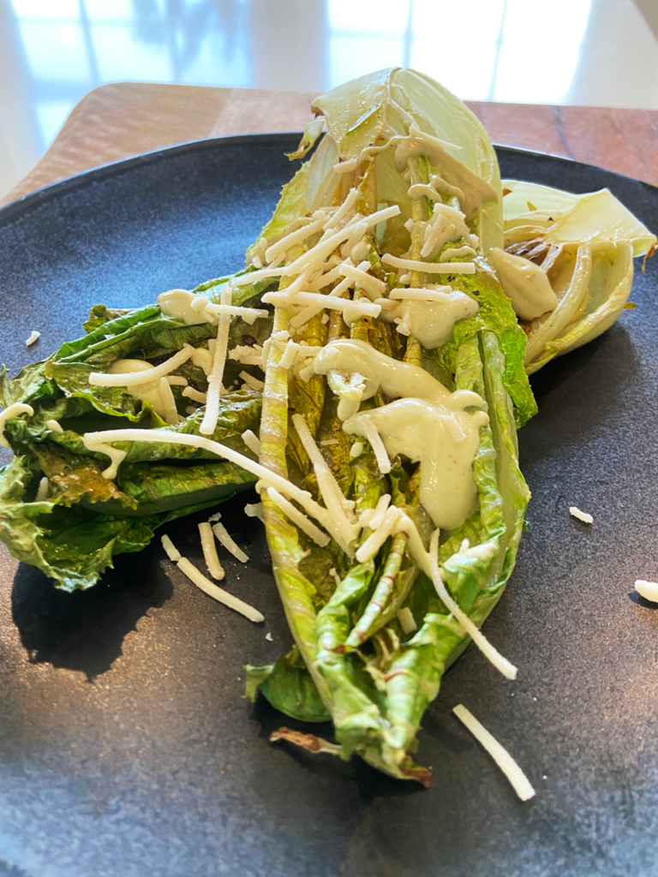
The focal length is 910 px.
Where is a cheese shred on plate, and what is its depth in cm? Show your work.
Pixel: (209, 584)
Opposite edges: (161, 540), (259, 622)
Span in the image = sqrt((259 - 161)**2 + (622 - 540)**2) = 128 px
Physical span ~ 2.8 cm
Depth = focal length * physical span / span in the image = 910 * 2.8 / 128 = 19.9 cm
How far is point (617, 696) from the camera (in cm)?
18.4
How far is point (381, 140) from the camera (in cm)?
25.9
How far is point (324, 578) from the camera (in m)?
0.188
